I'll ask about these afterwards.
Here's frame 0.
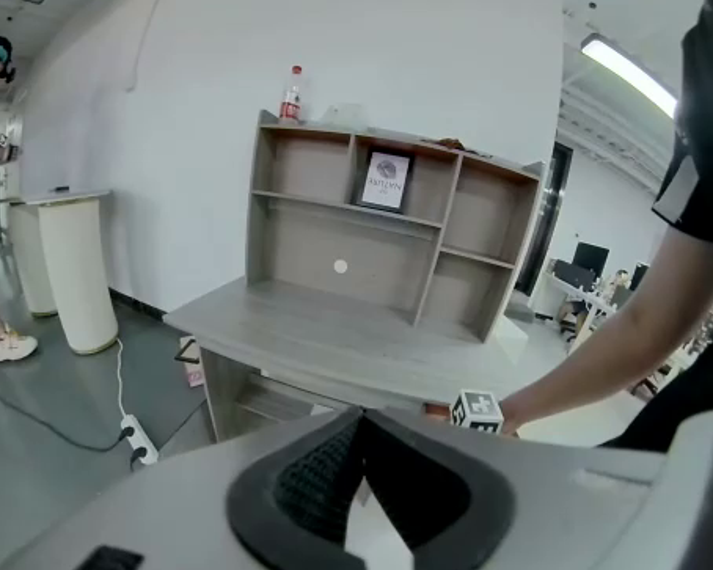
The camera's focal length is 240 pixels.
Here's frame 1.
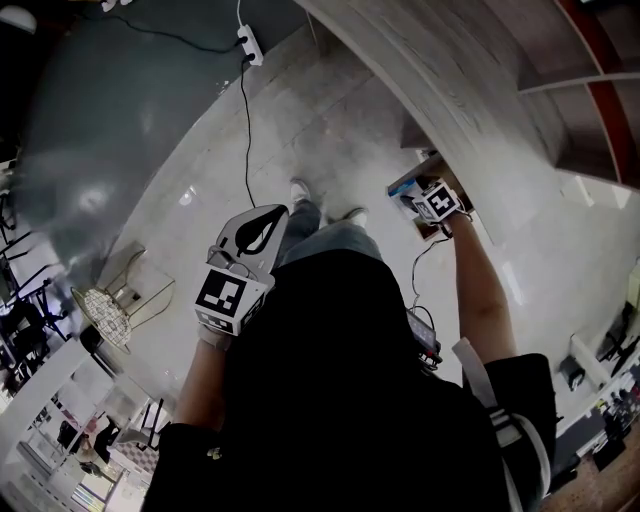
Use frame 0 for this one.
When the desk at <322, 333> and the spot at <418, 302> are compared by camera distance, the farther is the spot at <418, 302>.
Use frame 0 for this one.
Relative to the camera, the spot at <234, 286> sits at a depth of 80.9 centimetres.
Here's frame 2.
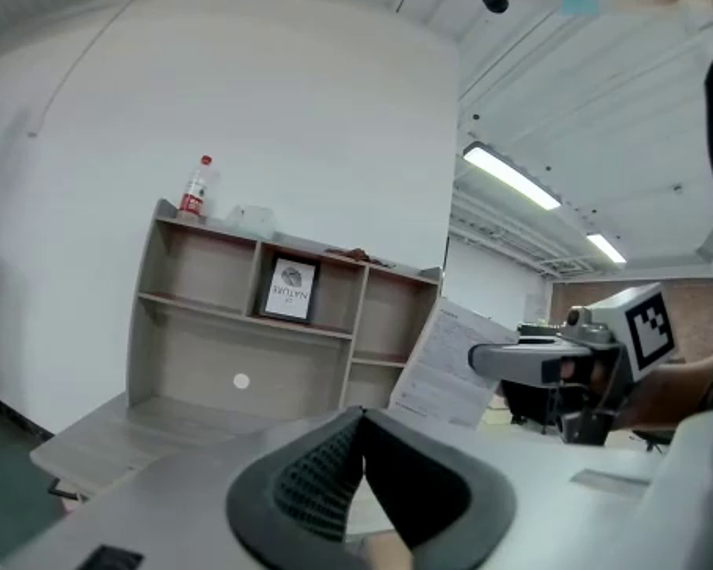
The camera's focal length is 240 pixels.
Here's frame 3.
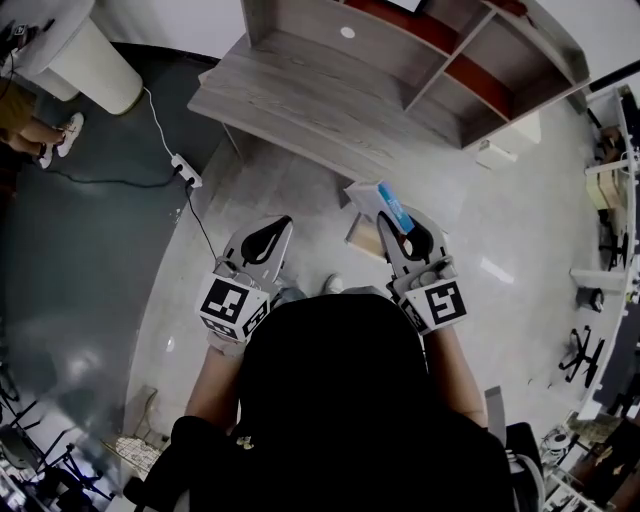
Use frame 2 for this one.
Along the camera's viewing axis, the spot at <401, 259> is 86.1 centimetres out.
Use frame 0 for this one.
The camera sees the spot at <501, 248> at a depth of 75.2 centimetres.
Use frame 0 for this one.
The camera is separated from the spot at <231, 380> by 79.3 centimetres.
